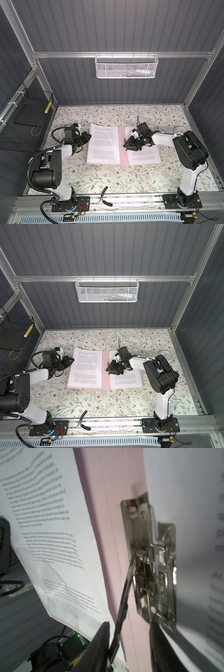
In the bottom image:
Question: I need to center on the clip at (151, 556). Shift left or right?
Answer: Right, judging by the image.

